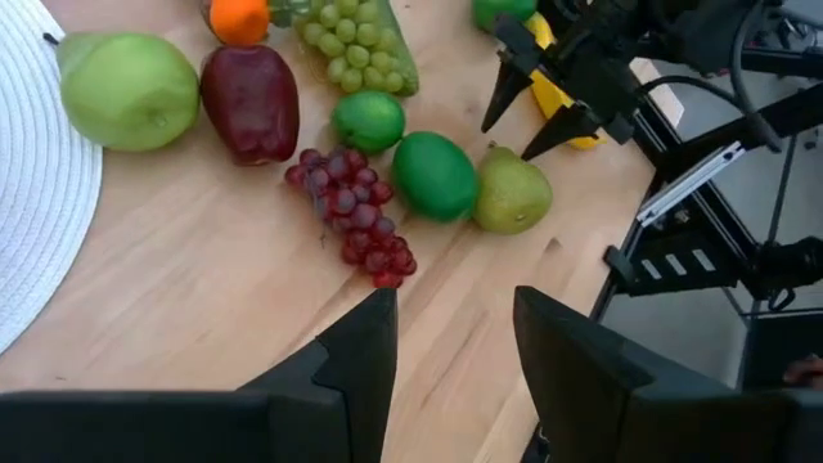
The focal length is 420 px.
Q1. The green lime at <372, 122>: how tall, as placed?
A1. Approx. 4.6 cm

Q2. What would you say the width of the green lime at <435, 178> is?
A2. Approx. 7.8 cm

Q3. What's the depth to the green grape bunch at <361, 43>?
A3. Approx. 34.7 cm

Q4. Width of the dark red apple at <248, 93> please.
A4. Approx. 6.2 cm

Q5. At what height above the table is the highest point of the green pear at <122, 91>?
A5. Approx. 6.5 cm

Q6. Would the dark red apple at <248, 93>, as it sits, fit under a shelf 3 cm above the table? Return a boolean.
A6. False

